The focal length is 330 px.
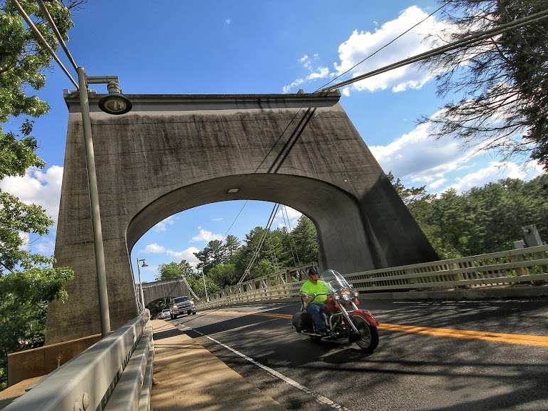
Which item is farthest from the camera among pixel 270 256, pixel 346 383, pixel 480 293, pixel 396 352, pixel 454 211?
pixel 270 256

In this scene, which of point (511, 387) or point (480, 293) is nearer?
point (511, 387)

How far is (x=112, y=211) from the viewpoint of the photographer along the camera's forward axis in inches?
443

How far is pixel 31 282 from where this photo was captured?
7.26 meters

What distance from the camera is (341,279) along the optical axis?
604 cm

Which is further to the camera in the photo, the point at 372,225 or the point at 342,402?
the point at 372,225

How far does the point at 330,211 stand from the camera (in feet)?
54.5

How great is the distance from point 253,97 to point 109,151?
23.3 ft

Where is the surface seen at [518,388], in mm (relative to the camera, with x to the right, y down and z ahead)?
(2215, 1675, 3319)

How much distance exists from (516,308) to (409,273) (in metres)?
5.45

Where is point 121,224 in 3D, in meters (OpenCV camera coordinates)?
(-5.39, 0.65, 11.21)

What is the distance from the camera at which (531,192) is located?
86.5 m

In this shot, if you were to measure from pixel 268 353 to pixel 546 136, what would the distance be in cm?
1242

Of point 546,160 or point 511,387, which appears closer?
point 511,387

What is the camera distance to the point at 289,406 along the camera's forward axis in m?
3.80

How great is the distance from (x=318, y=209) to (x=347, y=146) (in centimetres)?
347

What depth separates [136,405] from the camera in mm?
2892

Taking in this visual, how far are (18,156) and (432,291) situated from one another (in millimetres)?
12953

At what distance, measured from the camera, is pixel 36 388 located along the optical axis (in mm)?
1278

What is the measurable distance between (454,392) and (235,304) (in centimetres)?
3152

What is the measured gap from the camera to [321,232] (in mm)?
18188

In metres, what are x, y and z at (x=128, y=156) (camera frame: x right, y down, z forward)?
(-5.74, -1.94, 12.54)

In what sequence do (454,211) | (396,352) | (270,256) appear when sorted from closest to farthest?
(396,352), (454,211), (270,256)
